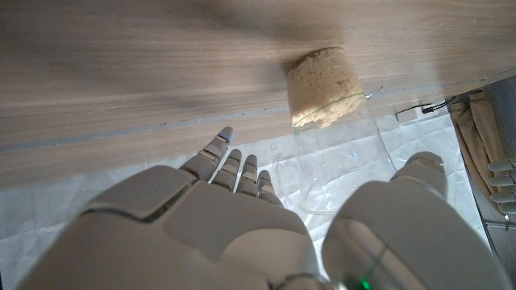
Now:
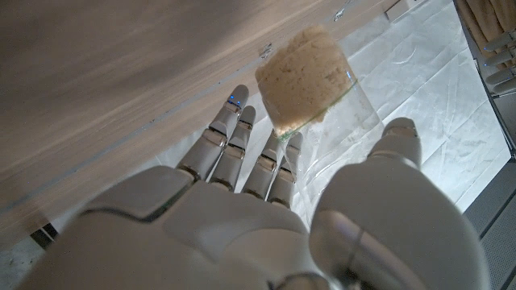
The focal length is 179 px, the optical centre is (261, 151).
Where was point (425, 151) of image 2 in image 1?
hidden
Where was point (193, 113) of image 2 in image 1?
[204, 133]
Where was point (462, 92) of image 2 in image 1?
[458, 209]
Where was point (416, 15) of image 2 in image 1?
[421, 126]
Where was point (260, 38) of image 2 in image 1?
hidden
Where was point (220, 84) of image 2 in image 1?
[242, 115]
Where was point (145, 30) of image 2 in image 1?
[206, 24]
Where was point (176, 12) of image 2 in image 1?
[244, 22]
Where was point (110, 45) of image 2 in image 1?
[165, 21]
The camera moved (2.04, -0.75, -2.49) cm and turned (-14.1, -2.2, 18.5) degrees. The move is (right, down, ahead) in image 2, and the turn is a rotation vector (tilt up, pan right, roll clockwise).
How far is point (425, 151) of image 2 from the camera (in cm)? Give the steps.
Match in image 1: hidden, so can't triangulate
Estimated depth ≈ 71.3 cm
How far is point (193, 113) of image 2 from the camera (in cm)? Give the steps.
Match in image 1: (204, 133)
Lens distortion: small
Corrected for the turn = (204, 133) rotated by (14.1, 2.2, -18.5) degrees = (199, 107)
Parallax in x = 199 − 193 = 6 px, too small to triangulate
Estimated depth ≈ 33.4 cm
